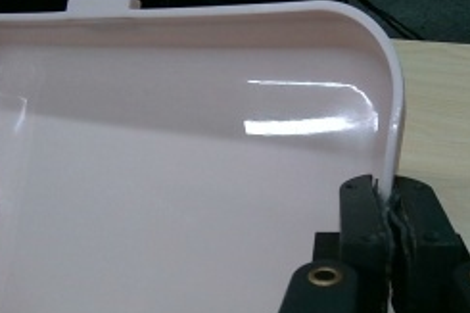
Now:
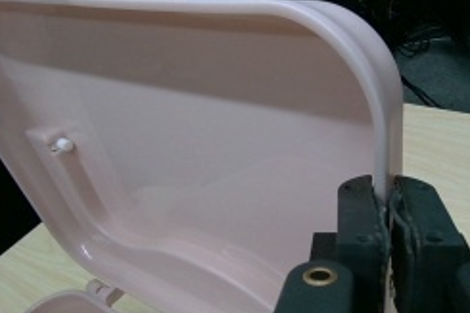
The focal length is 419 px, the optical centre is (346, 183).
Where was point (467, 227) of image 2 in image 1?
[445, 192]
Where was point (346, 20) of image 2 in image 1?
out of view
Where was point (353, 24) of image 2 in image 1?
out of view
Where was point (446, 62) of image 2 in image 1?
out of view
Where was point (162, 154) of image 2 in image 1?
out of view
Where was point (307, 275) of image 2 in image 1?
on the gripper
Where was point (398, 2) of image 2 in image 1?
out of view
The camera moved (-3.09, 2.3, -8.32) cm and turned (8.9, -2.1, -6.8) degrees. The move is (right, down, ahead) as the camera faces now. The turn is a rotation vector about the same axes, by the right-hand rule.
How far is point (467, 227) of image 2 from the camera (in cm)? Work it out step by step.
In image 1: (445, 192)
Lens distortion: small
With the camera's turn undone = (445, 192) rotated by (-8.9, 2.1, 6.8) degrees = (458, 271)
Disparity in y = 271 - 227 = 44 px
Pixels from centre = 271 - 183 = 88 px
Depth = (focal length * move down - pixels from centre * move ahead) / disparity = (419 * 2.3 - 88 * (-8.32)) / 44 = (963.7 - (-732.16)) / 44 = 1695.86 / 44 = 38.5 cm
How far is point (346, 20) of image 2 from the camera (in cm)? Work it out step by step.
In image 1: out of view, so can't triangulate
Depth: about 9.2 cm
